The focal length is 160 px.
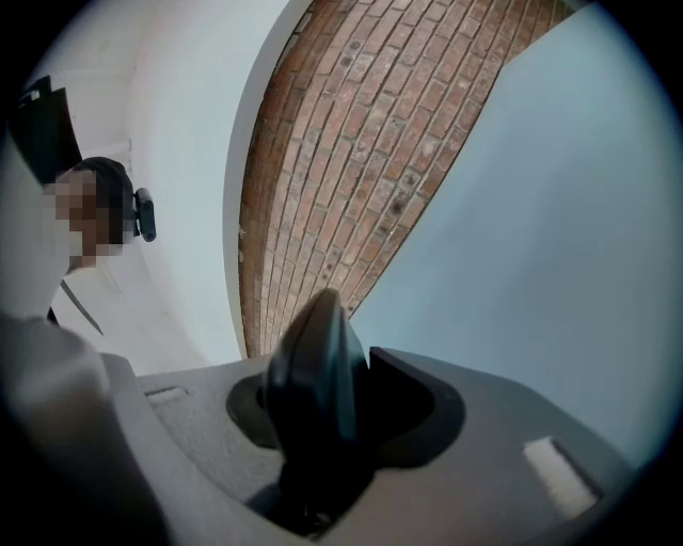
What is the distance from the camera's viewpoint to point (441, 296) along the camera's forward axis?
24.1cm

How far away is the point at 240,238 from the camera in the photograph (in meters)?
0.701

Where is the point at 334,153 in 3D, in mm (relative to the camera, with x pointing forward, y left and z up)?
(439, 35, 353)

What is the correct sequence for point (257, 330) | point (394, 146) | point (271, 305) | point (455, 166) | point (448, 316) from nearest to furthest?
1. point (448, 316)
2. point (455, 166)
3. point (394, 146)
4. point (271, 305)
5. point (257, 330)

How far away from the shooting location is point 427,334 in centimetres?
23.4

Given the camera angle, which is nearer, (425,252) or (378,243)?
(425,252)

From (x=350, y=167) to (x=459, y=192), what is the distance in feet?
1.033

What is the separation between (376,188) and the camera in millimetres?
463

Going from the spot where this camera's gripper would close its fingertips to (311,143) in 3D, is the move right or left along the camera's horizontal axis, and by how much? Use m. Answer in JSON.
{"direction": "left", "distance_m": 0.103}

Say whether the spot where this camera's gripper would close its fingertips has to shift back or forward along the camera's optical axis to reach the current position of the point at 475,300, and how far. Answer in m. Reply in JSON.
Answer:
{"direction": "forward", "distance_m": 0.065}

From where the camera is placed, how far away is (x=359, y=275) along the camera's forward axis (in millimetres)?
637

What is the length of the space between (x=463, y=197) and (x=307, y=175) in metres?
0.458

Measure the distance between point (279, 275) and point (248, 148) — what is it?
554 mm

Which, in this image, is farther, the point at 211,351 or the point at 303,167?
the point at 211,351

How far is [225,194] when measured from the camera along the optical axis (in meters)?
0.465

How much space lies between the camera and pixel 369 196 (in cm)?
48.1

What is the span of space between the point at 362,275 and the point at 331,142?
1.568ft

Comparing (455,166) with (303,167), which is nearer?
(455,166)

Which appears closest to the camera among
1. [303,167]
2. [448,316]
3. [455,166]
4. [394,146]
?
[448,316]

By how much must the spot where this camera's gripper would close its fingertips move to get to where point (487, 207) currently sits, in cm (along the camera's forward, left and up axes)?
(9.3, -23.0, 14.8)

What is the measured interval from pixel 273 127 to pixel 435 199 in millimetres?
579

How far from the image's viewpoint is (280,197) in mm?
555

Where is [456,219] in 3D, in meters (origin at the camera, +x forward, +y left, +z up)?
(0.278, -0.218, 0.096)

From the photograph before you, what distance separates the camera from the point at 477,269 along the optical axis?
0.613 feet

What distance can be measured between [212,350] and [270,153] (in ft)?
7.451

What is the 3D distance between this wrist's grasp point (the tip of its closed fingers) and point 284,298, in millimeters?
803

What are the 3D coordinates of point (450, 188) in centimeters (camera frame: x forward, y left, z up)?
(34.0, -26.2, 19.8)
